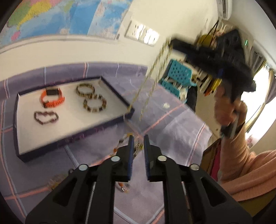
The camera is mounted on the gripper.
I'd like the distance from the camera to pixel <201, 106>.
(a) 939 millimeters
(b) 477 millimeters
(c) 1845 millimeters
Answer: (c)
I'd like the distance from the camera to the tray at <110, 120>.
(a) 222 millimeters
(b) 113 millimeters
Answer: (a)
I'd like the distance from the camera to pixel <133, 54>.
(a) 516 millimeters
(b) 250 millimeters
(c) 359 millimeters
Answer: (a)
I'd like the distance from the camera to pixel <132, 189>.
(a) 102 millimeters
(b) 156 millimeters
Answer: (b)
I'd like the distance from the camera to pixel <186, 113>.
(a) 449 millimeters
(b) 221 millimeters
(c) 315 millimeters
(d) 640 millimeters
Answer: (a)
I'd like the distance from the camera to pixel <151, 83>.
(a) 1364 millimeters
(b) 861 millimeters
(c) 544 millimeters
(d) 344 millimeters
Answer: (c)
